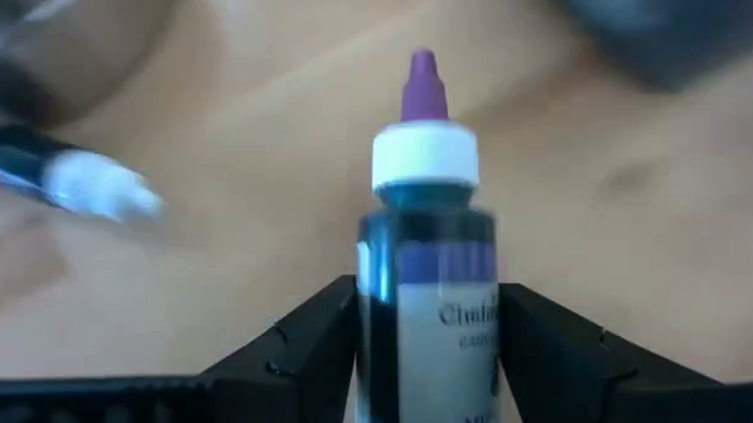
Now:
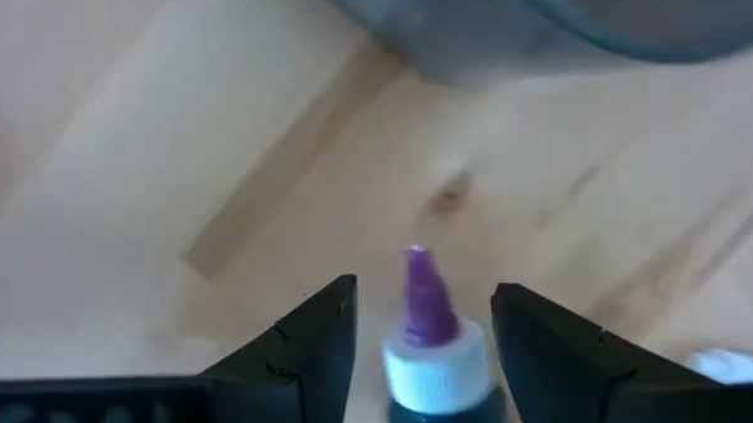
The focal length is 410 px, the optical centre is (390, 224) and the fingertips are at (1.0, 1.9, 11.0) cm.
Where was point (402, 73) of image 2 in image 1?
[606, 77]
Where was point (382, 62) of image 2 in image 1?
[587, 68]
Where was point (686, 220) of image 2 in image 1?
out of view
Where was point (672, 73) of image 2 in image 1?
out of view
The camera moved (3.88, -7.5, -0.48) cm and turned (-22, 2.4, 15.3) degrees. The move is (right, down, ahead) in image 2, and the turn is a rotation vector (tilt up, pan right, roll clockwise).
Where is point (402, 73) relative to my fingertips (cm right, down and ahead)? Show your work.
Match in image 1: (606, 77)
Lens distortion: small
Without the rotation = (606, 77) rotated by (22, -2.4, -15.3) degrees = (561, -205)
Shift in y = -205 - 73 = -278 px
Pixels from centre = -205 - 224 = -429 px
Depth = (focal length × move down - pixels from centre × move ahead) / shift = (410 × (-7.5) - (-429) × (-0.48)) / (-278) = (-3075 - 205.92) / (-278) = -3280.92 / (-278) = 11.8 cm
Right of the camera = (x - centre x) × depth / focal length = (402 - 390) × 11.8 / 410 = 0.3 cm
Down from the camera = (y - centre y) × depth / focal length = (73 - 224) × 11.8 / 410 = -4.3 cm
From the fingertips = (right, down, depth) - fingertips = (0.3, -4.3, 11.8) - (1.0, 1.9, 11.0) = (-0.7, -6.2, 0.8) cm
Between the fingers? no
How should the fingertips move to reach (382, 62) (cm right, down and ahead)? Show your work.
Match in image 1: (587, 68)
Lens distortion: small
Without the rotation = (587, 68) rotated by (22, -2.4, -15.3) degrees = (536, -214)
Shift in y = -214 - 62 = -276 px
Pixels from centre = -214 - 224 = -438 px
Depth = (focal length × move down - pixels from centre × move ahead) / shift = (410 × (-7.5) - (-438) × (-0.48)) / (-276) = (-3075 - 210.24) / (-276) = -3285.24 / (-276) = 11.9 cm
Right of the camera = (x - centre x) × depth / focal length = (382 - 390) × 11.9 / 410 = -0.2 cm
Down from the camera = (y - centre y) × depth / focal length = (62 - 224) × 11.9 / 410 = -4.7 cm
From the fingertips = (right, down, depth) - fingertips = (-0.2, -4.7, 11.9) - (1.0, 1.9, 11.0) = (-1.2, -6.6, 0.9) cm
Between the fingers? no
